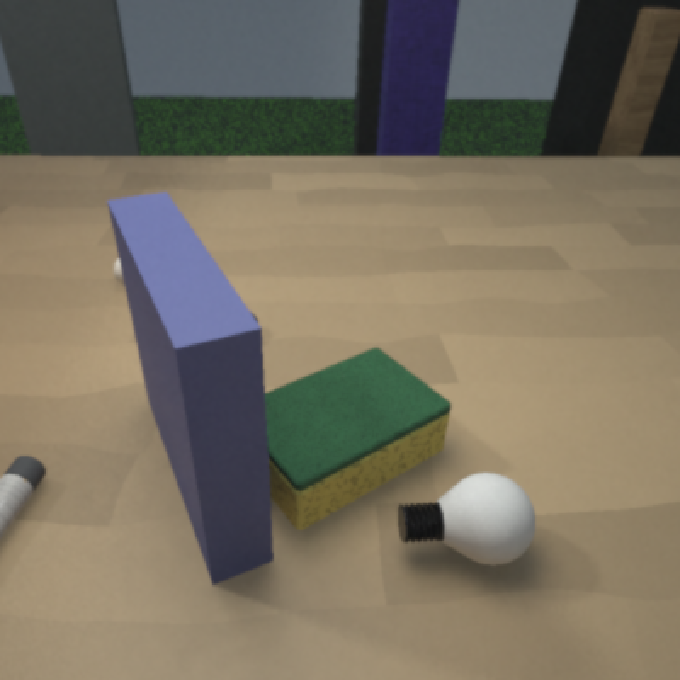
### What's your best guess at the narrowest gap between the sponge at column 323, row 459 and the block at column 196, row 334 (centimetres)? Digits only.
0.6

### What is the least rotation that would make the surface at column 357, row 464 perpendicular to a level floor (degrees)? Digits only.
2

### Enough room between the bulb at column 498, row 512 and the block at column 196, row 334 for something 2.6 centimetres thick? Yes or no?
Yes.

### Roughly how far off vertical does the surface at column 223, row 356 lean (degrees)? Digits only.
0

